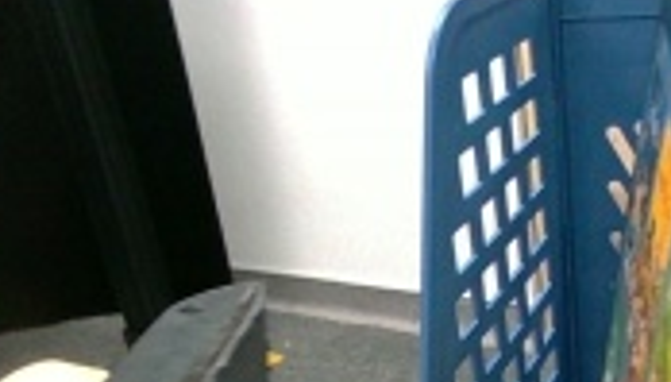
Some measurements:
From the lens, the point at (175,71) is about 5.1 feet away.
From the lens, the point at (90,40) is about 5.1 feet away.
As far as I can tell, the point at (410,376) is 5.1 feet from the camera.
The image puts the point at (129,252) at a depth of 5.3 feet.
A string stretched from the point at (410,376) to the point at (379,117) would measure 1.6 feet.
